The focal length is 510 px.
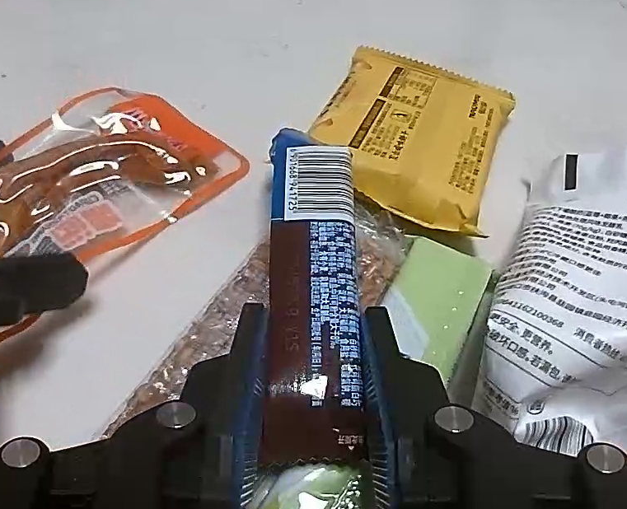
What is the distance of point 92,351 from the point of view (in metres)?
0.147

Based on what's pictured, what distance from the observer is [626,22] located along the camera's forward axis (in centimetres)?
32.4

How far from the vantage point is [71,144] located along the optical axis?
0.582 feet

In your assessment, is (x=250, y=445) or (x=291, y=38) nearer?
(x=250, y=445)

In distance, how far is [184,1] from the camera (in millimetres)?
280

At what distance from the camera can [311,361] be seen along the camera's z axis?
0.378 ft

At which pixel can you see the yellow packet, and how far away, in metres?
(414, 143), 0.184 metres

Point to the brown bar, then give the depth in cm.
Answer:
[315, 283], 12.5 cm

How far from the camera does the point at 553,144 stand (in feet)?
0.719

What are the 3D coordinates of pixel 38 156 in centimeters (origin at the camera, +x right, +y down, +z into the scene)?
(-10.6, -3.5, 17.2)

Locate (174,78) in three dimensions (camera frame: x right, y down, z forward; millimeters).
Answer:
(-68, -85, 230)

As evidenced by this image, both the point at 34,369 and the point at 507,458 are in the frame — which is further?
the point at 34,369

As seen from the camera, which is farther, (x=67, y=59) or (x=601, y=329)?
(x=67, y=59)

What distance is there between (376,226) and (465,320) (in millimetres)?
47

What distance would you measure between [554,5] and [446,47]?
141 millimetres

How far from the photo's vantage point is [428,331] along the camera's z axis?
0.144 metres

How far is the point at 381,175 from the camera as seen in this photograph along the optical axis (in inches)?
6.86

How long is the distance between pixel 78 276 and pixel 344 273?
8.0 centimetres

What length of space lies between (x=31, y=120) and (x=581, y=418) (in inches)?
9.65
